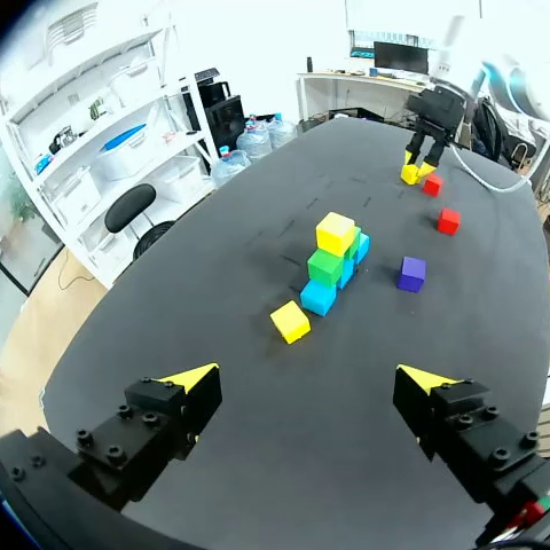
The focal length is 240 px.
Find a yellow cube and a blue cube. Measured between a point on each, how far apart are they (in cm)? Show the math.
Yellow cube: at (291, 321), depth: about 25.1 cm
Blue cube: at (316, 297), depth: about 26.3 cm
Gap across the image: about 3.6 cm
Depth gap = 26.3 - 25.1 = 1.2 cm
Total distance = sqrt(gap across the image^2 + depth gap^2) = sqrt(3.6^2 + 1.2^2) = 3.8 cm
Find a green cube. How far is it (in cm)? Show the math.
Position in the image: (324, 266)
Edges: (318, 282), (330, 254)
Span in the image = sqrt((330 - 318)^2 + (282 - 254)^2) = 30 px
Real span: about 3.2 cm
Distance from the camera = focal length * real span / span in the image = 240 * 3.2 / 30 = 25.6 cm
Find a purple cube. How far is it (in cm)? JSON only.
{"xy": [411, 280], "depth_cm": 27.4}
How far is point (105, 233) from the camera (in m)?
1.101
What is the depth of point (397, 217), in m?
0.374
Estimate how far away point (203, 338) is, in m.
0.276
